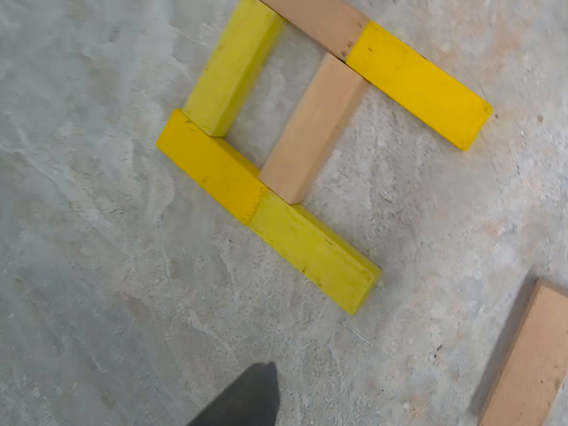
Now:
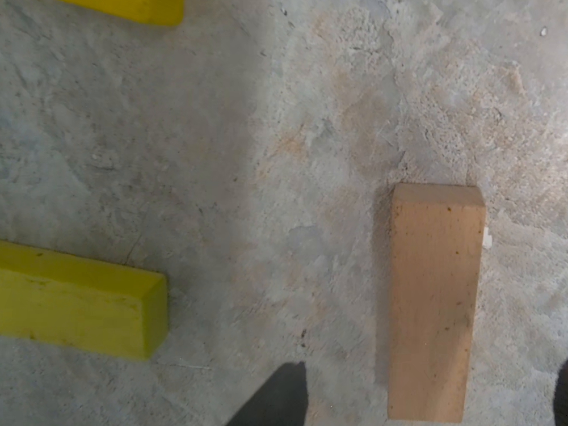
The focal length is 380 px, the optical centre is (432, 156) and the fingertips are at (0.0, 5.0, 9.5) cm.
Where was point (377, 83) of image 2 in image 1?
[550, 218]
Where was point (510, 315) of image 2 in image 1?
out of view
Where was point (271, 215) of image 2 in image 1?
[459, 263]
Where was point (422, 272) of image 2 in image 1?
[540, 335]
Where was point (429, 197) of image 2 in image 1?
[559, 291]
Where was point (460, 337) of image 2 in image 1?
[548, 392]
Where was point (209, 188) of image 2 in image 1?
[433, 233]
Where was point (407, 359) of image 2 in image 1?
[507, 392]
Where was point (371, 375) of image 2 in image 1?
[467, 401]
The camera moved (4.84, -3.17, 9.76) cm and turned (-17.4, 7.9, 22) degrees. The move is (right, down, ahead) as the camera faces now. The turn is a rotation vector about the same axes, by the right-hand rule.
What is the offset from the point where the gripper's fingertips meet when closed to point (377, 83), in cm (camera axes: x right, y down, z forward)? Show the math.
Match in image 1: (550, 218)
Lens distortion: small
With the camera's turn undone = (550, 218) rotated by (17.4, -7.9, -22) degrees = (489, 66)
Shift in x = 489 − 377 = 112 px
Pixels from centre = 489 − 432 = 57 px
Depth = (focal length × move right − pixels from centre × move ahead) ÷ shift = (380 × 4.84 − 57 × 9.76) ÷ 112 = (1839.2 − 556.32) ÷ 112 = 1282.88 ÷ 112 = 11.5 cm
Right of the camera ≈ -1.7 cm
Down from the camera ≈ -2.0 cm
From the fingertips = (right, down, depth) − fingertips = (-1.7, -2.0, 11.5) − (0.0, 5.0, 9.5) = (-1.7, -7.0, 2.0) cm
If I closed now, would that point be between the fingertips? no
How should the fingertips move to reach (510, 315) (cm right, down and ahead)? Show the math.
Match in image 1: out of view, so can't triangulate
Depth by eye ≈ 14.6 cm
Right of the camera ≈ 3.0 cm
Down from the camera ≈ 5.7 cm
From the fingertips = (right, down, depth) − fingertips = (3.0, 5.7, 14.6) − (0.0, 5.0, 9.5) = (3.0, 0.7, 5.1) cm
If I closed now, would that point be between the fingertips? no
